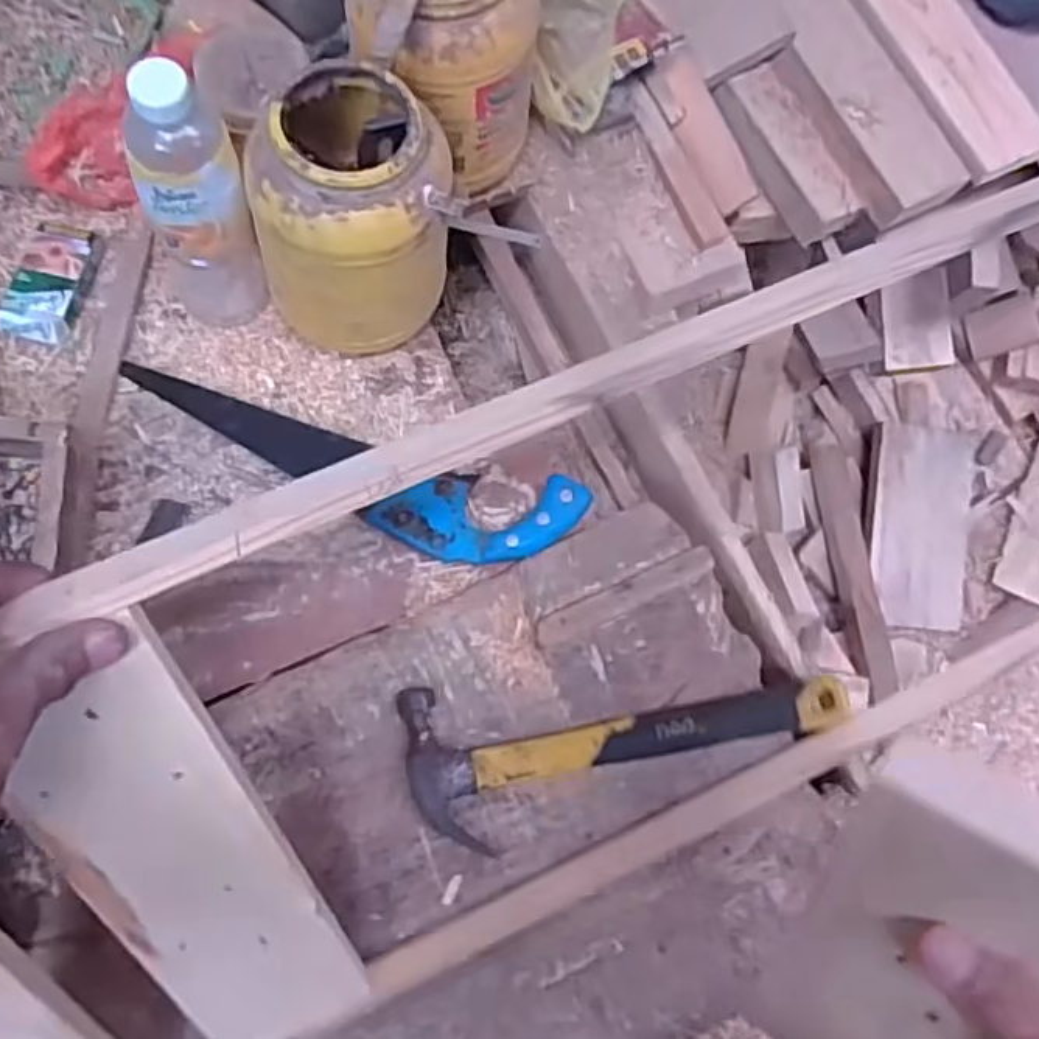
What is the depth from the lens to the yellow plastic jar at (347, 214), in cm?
73.2
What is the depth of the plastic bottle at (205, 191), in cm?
70.1
